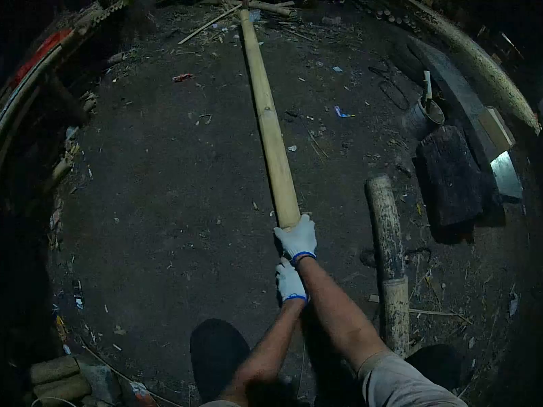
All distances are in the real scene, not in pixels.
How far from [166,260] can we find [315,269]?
476 mm

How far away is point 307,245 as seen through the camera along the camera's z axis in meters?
0.56

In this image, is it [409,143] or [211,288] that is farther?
[409,143]

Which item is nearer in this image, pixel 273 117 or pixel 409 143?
pixel 273 117

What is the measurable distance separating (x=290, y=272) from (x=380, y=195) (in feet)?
1.33

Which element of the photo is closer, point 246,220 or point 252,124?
point 246,220

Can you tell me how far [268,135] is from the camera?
0.68 m

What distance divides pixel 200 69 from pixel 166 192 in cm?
67.0

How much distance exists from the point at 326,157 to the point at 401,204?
37.3cm

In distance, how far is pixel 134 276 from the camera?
22.43 inches

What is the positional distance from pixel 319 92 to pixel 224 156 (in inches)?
22.79

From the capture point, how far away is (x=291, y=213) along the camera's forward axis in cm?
61.8

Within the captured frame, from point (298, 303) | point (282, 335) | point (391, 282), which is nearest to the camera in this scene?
point (282, 335)

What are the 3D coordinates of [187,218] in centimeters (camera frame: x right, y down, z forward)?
(-28.1, 4.9, 65.5)

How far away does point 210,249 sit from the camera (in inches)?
25.01

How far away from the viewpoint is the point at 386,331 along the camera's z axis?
0.53 m

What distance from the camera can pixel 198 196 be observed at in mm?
679

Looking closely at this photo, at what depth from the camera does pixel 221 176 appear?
702mm

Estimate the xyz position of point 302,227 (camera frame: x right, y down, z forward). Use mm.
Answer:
(90, 70, 599)

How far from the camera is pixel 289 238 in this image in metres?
0.58

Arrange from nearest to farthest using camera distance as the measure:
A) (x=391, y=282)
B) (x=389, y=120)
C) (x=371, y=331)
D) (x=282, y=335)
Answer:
(x=371, y=331), (x=282, y=335), (x=391, y=282), (x=389, y=120)

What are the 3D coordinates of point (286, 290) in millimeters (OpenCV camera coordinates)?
(38, 229, 515)

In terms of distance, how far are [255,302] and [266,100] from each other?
0.71m
